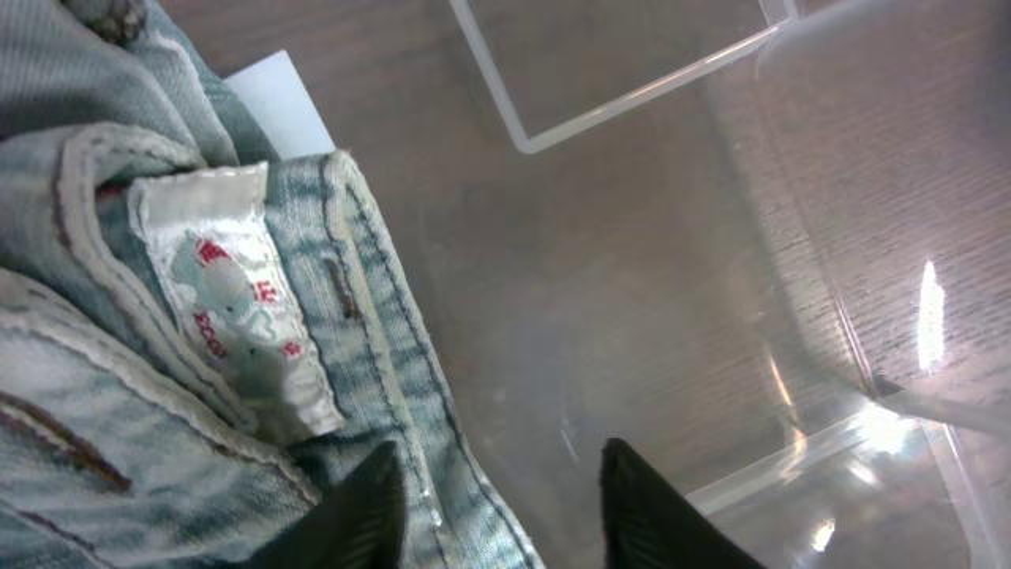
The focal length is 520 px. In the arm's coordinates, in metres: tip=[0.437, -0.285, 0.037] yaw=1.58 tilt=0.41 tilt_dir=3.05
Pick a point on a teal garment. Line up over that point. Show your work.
Teal garment: pixel (146, 484)
Where the gripper would land: (496, 404)
Offset right in the picture ≈ -0.072 m
Offset up in the picture ≈ -0.008 m
Picture right, in the arm's axes = (cos(yaw), sin(yaw)) = (cos(1.58), sin(1.58)) = (-0.009, 1.000)
Picture up, in the arm's axes = (-sin(yaw), cos(yaw)) = (-1.000, -0.009)
Move = offset right * picture right + offset up * picture up = -0.072 * (-0.009, 1.000) + (-0.008) * (-1.000, -0.009) = (0.009, -0.072) m
Target = tip + move = (0.437, -0.285) + (0.009, -0.072) = (0.446, -0.357) m
Length of the move = sqrt(0.009^2 + (-0.072)^2) = 0.073 m
Already lined up (within 0.02 m)? 0.073 >= 0.02, so no
